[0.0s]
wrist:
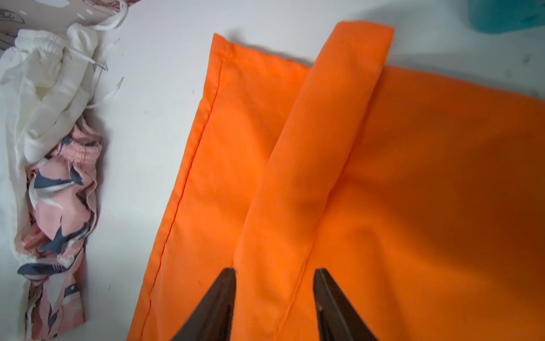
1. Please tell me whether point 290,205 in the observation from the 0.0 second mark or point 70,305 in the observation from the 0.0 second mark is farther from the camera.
Point 70,305 in the observation from the 0.0 second mark
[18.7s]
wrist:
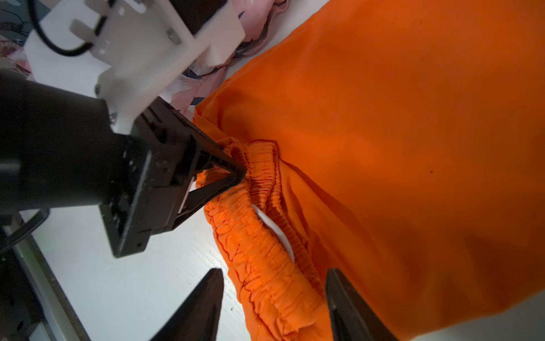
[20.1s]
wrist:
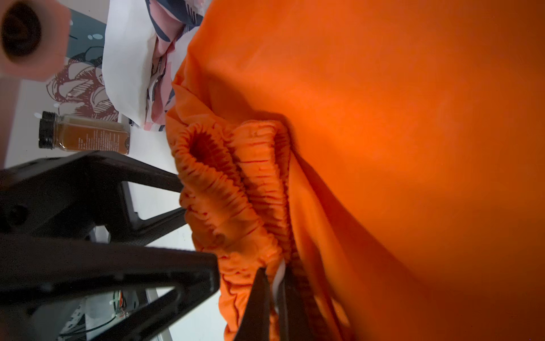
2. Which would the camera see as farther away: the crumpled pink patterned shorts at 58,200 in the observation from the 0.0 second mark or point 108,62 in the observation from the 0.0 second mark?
Point 108,62 in the observation from the 0.0 second mark
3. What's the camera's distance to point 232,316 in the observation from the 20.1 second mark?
8.9 cm
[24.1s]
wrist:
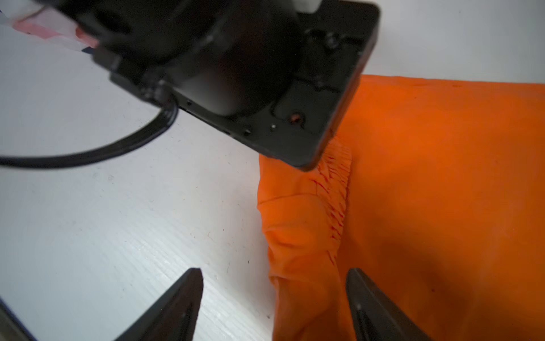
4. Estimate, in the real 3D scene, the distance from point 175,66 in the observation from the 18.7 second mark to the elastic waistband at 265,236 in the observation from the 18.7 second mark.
11.7 cm
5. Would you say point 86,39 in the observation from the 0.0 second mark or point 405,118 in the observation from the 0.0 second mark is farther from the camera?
Point 86,39 in the observation from the 0.0 second mark
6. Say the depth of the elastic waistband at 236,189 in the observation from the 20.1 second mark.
8.9 cm
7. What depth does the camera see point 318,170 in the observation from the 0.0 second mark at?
14.4 cm
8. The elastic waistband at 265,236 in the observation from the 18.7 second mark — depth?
14.8 cm
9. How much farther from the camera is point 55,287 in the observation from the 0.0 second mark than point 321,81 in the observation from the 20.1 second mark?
21.2 cm
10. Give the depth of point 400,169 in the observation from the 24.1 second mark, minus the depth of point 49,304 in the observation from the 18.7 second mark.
-4.1 cm
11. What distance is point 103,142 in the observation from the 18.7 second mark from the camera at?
8.5 cm
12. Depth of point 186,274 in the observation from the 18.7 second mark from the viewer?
19.5 cm
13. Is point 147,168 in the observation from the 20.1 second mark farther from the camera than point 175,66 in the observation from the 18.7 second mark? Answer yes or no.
Yes
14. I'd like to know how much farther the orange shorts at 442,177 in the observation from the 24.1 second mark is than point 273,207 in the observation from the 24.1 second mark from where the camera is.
6.6 cm
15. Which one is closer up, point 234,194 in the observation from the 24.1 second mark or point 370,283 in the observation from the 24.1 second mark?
Point 370,283 in the observation from the 24.1 second mark
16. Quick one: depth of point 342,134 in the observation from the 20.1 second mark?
7.0 cm
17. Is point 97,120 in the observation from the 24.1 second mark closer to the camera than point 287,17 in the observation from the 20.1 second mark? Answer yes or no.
No
